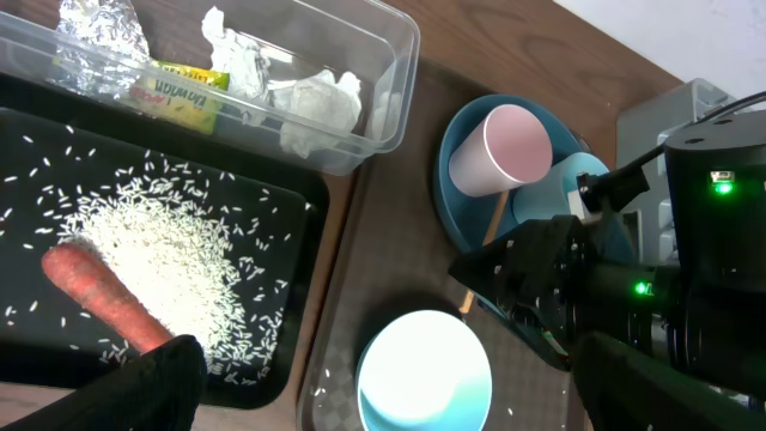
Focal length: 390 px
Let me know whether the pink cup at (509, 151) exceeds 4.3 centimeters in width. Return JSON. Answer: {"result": true}
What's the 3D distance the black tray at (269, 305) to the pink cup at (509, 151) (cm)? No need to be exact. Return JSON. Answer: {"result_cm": 25}
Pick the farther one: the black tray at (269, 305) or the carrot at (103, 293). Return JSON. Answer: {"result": "black tray"}
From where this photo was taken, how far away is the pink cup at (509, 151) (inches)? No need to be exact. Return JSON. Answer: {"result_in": 14}
